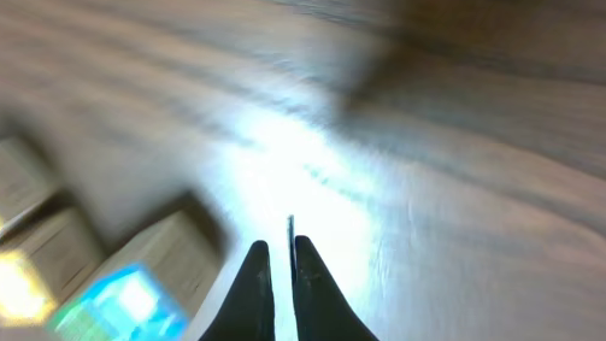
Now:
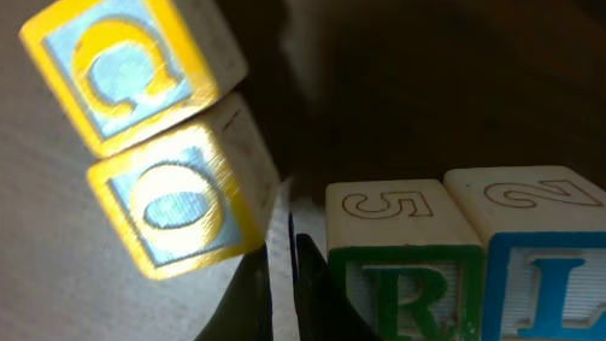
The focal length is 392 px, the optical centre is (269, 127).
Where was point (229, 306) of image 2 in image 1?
on the gripper
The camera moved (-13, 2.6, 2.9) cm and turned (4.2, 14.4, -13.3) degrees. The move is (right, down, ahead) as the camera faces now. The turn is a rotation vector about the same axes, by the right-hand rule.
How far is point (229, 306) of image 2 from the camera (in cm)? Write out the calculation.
Same point in image 1: it moves with the camera, so can't triangulate
Depth: about 6.4 cm
